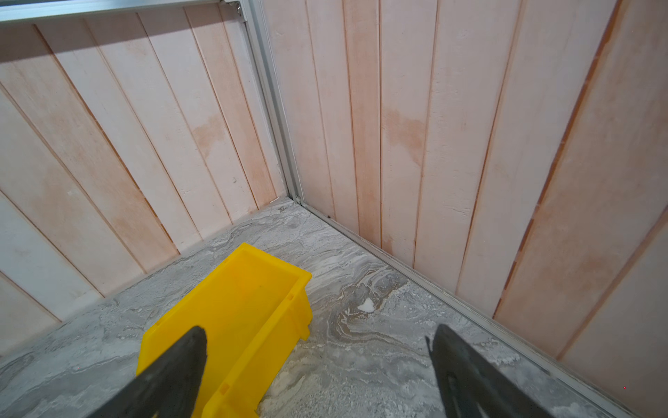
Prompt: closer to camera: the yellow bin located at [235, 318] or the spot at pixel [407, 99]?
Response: It's the spot at pixel [407, 99].

